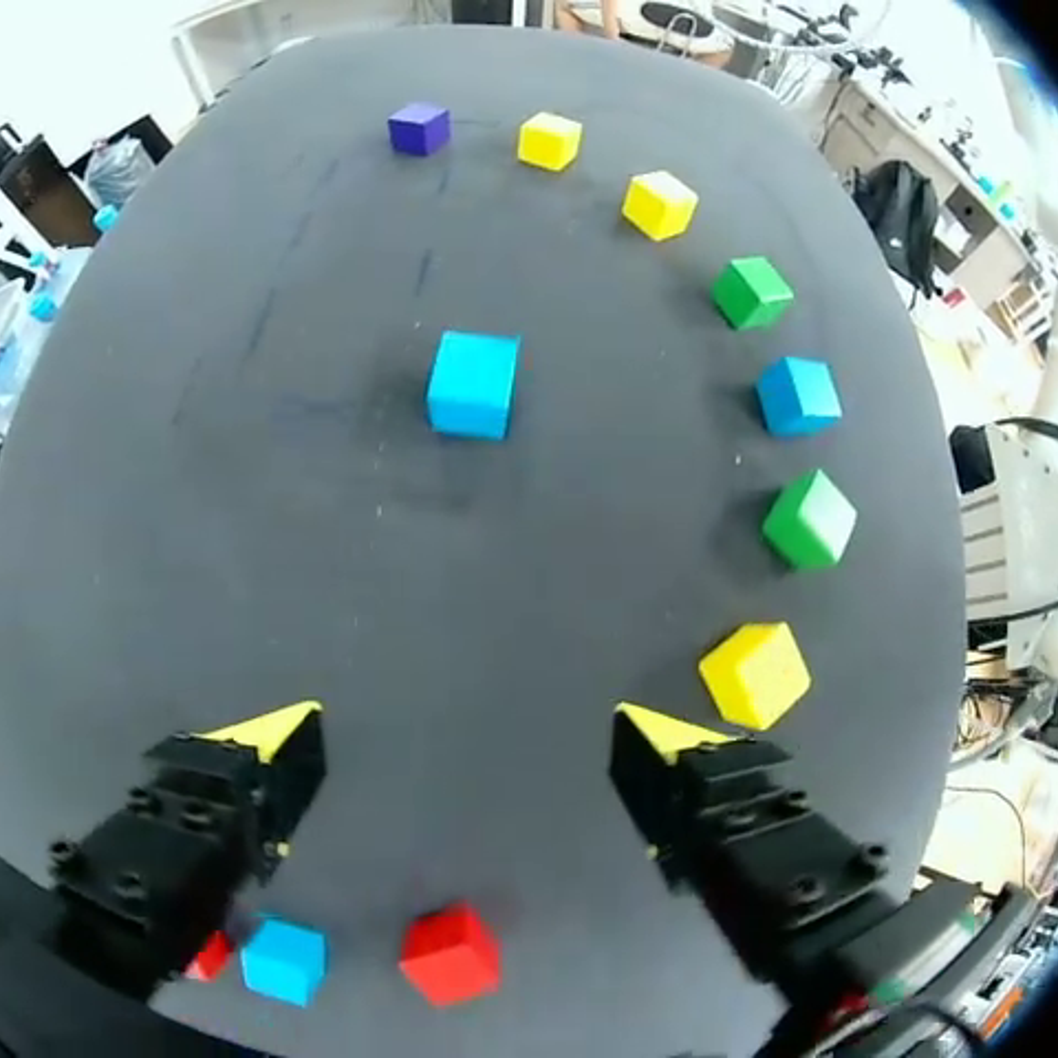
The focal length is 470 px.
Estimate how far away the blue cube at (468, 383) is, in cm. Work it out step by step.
Real size: about 3.1 cm
Edges: (429, 378), (512, 390)
Apparent size = sqrt((512 - 429)^2 + (390 - 378)^2) = 84 px
Depth = focal length * real size / apparent size = 470 * 3.1 / 84 = 17.3 cm
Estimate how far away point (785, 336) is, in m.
0.20
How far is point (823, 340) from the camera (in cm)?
20.5
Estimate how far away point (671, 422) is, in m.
0.19
